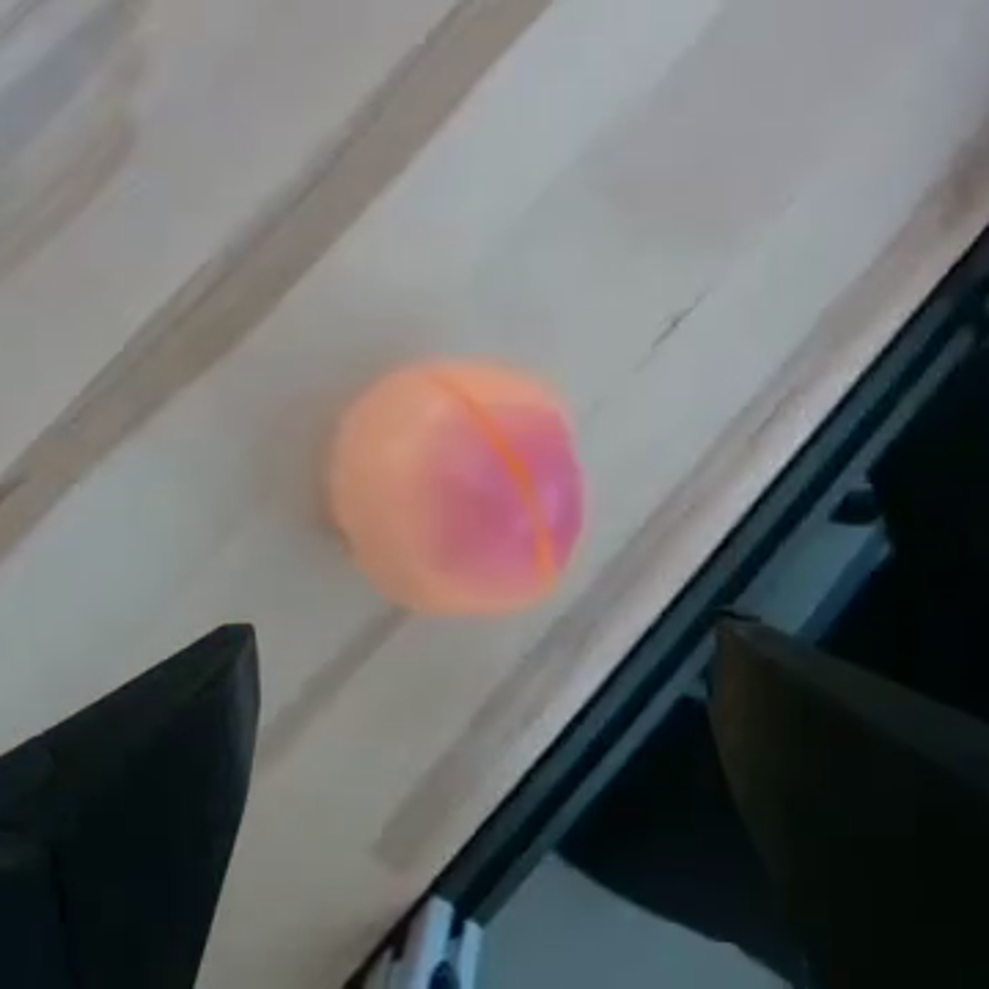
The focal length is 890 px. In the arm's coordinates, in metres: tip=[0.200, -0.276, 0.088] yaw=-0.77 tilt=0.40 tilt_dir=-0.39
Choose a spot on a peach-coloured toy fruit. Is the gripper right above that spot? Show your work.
Peach-coloured toy fruit: at (451, 471)
Where the gripper would land: (282, 509)
Gap right in the picture: about 0.025 m
Gap up in the picture: about 0.013 m
Picture right, in the arm's axes = (cos(yaw), sin(yaw)) = (cos(-0.77), sin(-0.77)) = (0.718, -0.696)
Picture up, in the arm's axes = (-sin(yaw), cos(yaw)) = (0.696, 0.718)
Move = gap right * picture right + gap up * picture up = 0.025 * (0.718, -0.696) + 0.013 * (0.696, 0.718) = (0.027, -0.008) m
New position = tip + move = (0.200, -0.276) + (0.027, -0.008) = (0.227, -0.284) m
Distance to move = sqrt(0.027^2 + (-0.008)^2) = 0.028 m
Lined up (within 0.02 m)? 0.028 >= 0.02, so no
